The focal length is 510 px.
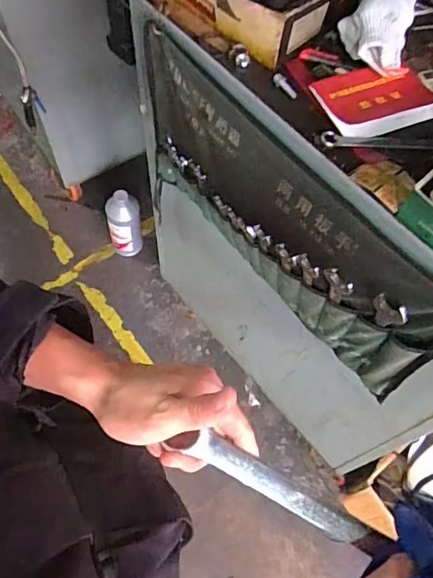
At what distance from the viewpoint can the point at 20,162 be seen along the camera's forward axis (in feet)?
6.104

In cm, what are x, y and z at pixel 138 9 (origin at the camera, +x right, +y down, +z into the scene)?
(-10.5, -37.6, 69.6)

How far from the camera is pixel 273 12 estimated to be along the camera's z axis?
60.2 centimetres

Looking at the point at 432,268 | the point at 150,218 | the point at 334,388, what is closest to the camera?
the point at 432,268

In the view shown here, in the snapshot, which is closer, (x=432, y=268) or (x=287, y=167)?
(x=432, y=268)

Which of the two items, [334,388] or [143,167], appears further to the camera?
[143,167]

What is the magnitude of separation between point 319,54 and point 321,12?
5.1 centimetres

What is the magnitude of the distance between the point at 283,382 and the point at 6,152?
135.9 centimetres

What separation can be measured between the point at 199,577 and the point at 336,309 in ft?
3.036

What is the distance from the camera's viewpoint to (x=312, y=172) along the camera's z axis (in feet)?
1.985

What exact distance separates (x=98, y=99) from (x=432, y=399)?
117.7cm

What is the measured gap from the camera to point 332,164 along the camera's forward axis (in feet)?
1.926

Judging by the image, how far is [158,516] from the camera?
1.471ft

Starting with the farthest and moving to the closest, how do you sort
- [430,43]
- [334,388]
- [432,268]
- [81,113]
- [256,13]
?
[81,113] > [334,388] > [430,43] > [256,13] > [432,268]

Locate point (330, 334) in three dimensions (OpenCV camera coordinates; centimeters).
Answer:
(17.2, 7.0, 76.2)

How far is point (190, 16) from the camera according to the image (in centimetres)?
70.5

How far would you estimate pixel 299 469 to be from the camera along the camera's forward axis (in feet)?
4.481

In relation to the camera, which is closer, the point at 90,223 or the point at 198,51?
the point at 198,51

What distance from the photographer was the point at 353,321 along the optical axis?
66.6cm

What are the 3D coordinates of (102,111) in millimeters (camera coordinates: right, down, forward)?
(-323, -504, 1456)

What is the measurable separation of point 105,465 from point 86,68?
46.71 inches

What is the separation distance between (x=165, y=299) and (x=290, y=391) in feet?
1.848

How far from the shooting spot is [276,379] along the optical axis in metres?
1.176
